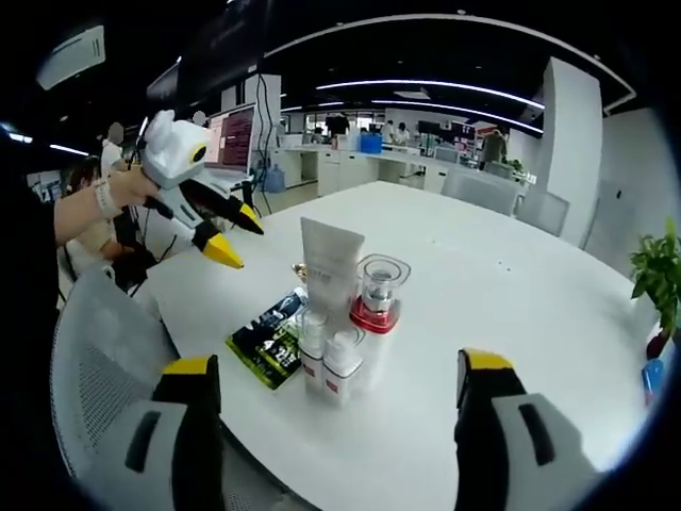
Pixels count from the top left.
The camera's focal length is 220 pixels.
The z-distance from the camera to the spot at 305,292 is 0.38 m.
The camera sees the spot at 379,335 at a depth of 0.17 m.
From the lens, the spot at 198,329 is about 0.29 m away.
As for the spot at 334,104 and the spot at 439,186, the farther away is the spot at 334,104.
